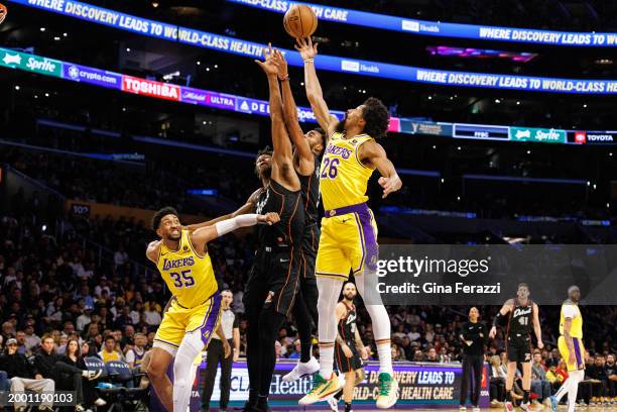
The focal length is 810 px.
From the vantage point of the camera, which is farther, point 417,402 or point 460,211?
point 460,211

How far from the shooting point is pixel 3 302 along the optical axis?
1748 centimetres

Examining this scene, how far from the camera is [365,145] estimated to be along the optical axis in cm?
751

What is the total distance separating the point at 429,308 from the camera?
92.4 ft

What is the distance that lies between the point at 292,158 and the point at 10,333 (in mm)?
8967

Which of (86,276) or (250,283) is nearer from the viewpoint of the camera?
(250,283)

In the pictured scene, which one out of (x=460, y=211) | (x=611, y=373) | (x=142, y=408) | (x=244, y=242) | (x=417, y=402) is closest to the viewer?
(x=142, y=408)

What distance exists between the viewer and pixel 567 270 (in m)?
27.1

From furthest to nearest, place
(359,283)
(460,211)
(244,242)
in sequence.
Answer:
1. (460,211)
2. (244,242)
3. (359,283)

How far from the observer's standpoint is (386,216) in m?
39.7

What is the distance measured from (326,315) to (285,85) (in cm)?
218

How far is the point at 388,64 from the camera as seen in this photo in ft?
144

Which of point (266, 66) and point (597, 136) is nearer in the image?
point (266, 66)

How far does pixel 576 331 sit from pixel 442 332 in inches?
472

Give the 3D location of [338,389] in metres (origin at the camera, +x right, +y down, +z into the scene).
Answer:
(0.30, 1.82, 8.11)

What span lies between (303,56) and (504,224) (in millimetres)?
35989

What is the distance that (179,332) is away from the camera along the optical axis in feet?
29.3

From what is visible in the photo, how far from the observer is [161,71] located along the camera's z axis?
42.6m

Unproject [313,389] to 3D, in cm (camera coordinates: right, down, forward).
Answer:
(4, 176, 782)

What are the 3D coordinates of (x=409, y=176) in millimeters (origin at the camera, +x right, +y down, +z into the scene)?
(5889, -1729, 47281)

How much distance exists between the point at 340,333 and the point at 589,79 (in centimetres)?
3599

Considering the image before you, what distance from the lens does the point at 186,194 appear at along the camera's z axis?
34.8m

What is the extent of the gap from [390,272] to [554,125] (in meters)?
29.3
